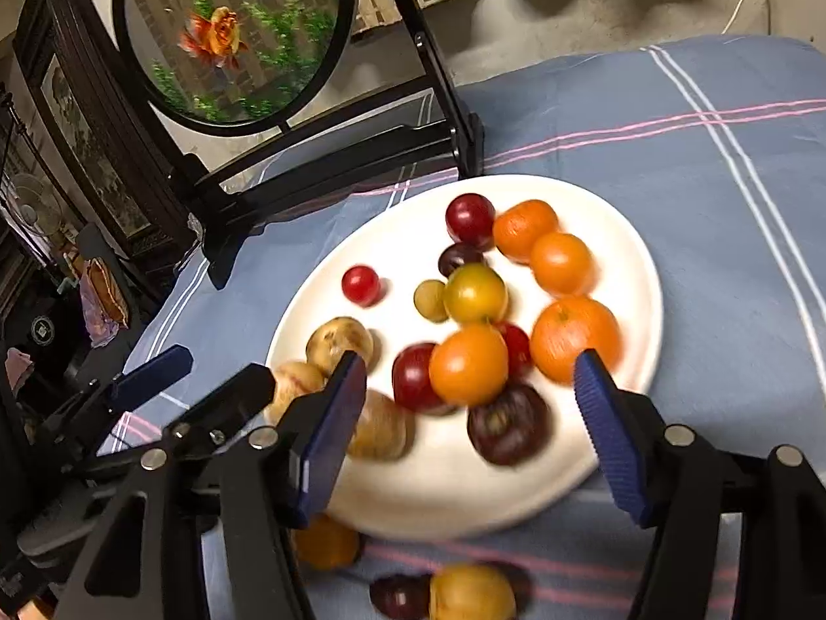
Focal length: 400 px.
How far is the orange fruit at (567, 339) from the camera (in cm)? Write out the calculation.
Actual size: about 4.4 cm
Edge pixels: (530, 353), (617, 323)
Size in the image = sqrt((617 - 530)^2 + (353 - 323)^2) = 92 px
Depth = focal length * actual size / size in the image = 400 * 4.4 / 92 = 19.1 cm
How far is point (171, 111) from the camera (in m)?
0.340
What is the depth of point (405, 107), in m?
0.549
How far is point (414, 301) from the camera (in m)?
0.258
